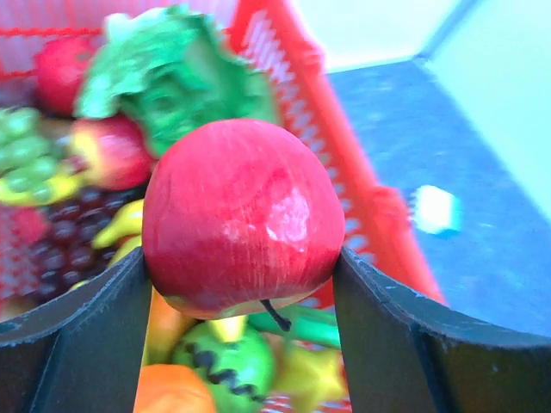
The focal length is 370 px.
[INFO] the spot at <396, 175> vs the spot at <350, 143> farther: The spot at <396, 175>
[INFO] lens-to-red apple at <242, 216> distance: 4.3 inches
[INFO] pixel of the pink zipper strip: Not in the image
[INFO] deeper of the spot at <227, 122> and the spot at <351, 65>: The spot at <351, 65>
